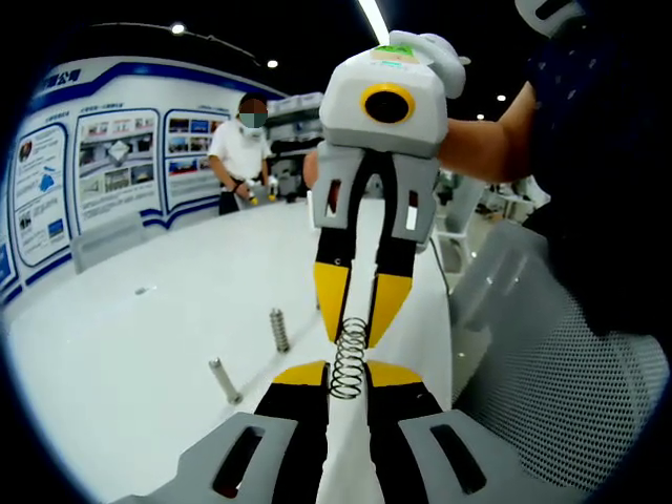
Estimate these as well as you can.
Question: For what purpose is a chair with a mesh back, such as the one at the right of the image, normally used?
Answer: It is normally used for a person to sit on.

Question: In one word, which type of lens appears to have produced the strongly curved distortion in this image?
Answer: Fisheye

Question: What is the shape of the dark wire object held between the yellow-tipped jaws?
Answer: It has the shape of a helical coil.

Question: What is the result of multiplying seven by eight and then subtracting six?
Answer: The result is fifty.

Question: How far back from the lens is the person seen at (244,147)? In cm, please.
Answer: 126.0 cm

